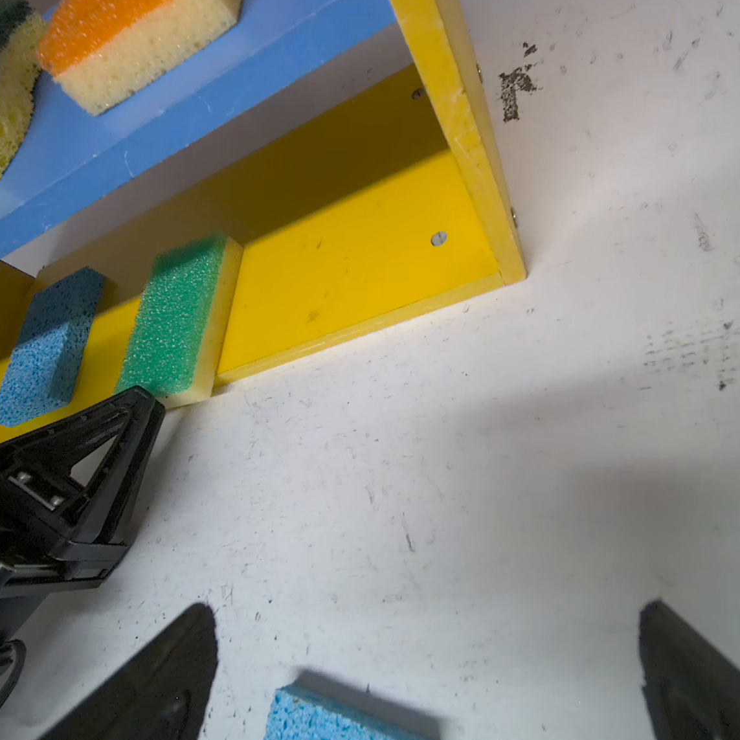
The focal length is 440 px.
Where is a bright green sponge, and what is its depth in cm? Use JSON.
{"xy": [190, 291], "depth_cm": 29.9}
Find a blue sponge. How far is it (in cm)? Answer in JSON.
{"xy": [39, 379], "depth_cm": 34.6}
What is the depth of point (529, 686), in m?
0.167
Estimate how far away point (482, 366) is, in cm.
22.5
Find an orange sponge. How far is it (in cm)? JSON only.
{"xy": [116, 39], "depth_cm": 14.1}
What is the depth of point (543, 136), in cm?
26.5
